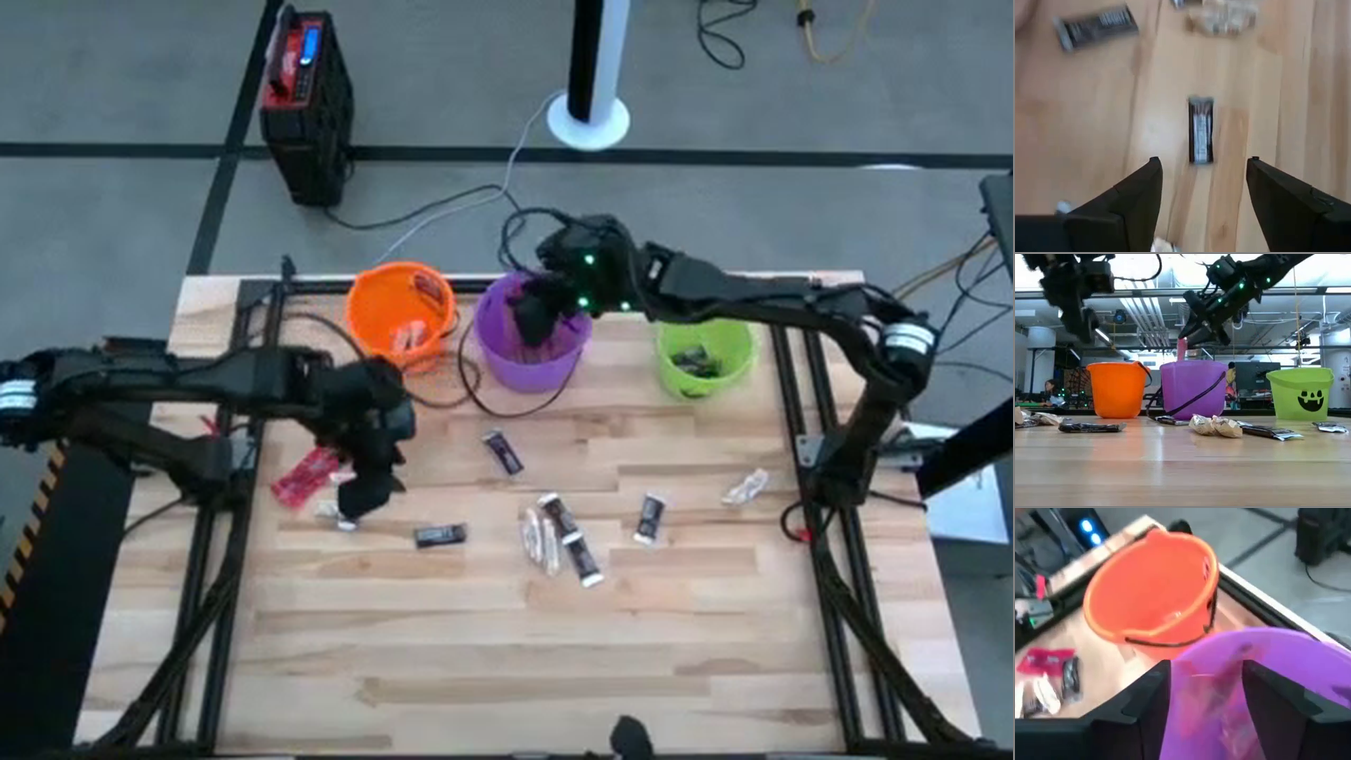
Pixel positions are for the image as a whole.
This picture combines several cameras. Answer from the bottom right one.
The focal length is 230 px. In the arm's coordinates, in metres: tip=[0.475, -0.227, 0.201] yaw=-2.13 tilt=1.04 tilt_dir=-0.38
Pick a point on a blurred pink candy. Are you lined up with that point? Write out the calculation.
Blurred pink candy: pixel (1210, 694)
Spot straight below the gripper: (1249, 748)
Error right in the picture ~ -0.029 m
Error up in the picture ~ 0.045 m
Picture right, in the arm's axes = (cos(yaw), sin(yaw)) = (cos(-2.13), sin(-2.13)) = (-0.531, -0.848)
Picture up, in the arm's axes = (-sin(yaw), cos(yaw)) = (0.848, -0.531)
Move = error right * picture right + error up * picture up = -0.029 * (-0.531, -0.848) + 0.045 * (0.848, -0.531) = (0.054, 0.001) m
New position = tip + move = (0.475, -0.227) + (0.054, 0.001) = (0.529, -0.226) m
Length of the move = sqrt(0.054**2 + 0.001**2) = 0.054 m
Lined up (within 0.02 m)? 0.054 >= 0.02, so no
